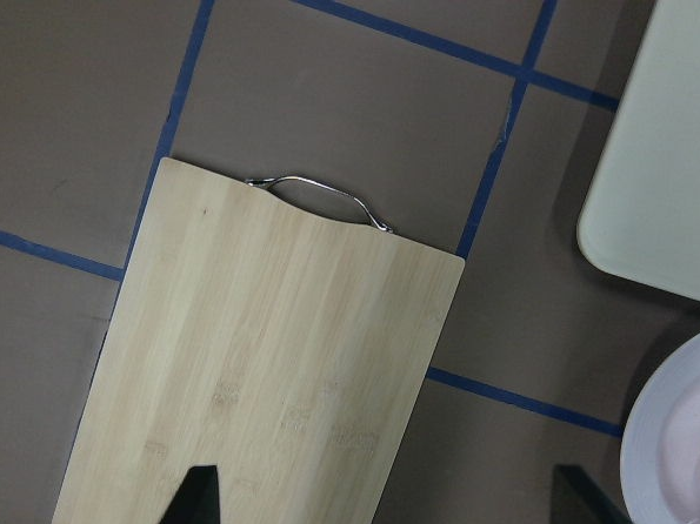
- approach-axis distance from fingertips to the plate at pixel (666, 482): 9.8 inches
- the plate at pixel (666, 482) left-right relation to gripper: right
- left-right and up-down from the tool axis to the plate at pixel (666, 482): 9.4 inches right; 4.9 inches down
